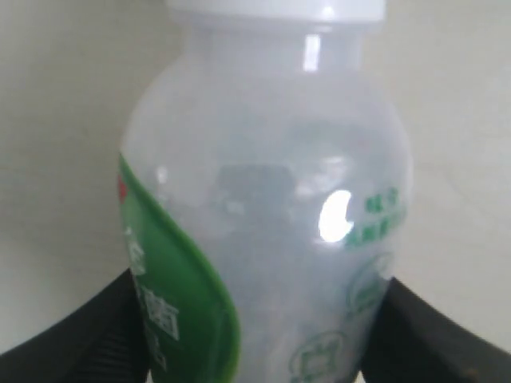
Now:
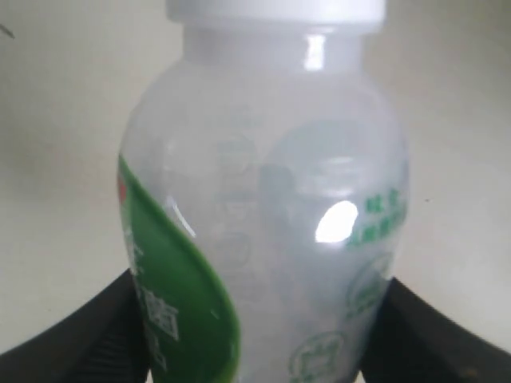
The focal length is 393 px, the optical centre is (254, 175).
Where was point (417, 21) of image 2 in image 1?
out of view
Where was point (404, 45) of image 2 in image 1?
out of view
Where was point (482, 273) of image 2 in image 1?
out of view
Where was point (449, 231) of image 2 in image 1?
out of view
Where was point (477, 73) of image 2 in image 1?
out of view
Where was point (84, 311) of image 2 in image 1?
on the gripper
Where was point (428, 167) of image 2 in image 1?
out of view
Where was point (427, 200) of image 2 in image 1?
out of view
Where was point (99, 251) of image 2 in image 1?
hidden
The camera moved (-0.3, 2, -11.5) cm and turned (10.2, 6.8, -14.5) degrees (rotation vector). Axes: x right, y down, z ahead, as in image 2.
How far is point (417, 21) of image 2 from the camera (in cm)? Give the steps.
Match in image 1: out of view, so can't triangulate
Depth ~ 21.6 cm
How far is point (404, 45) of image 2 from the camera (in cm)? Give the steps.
Match in image 1: out of view, so can't triangulate
Depth ~ 22.0 cm
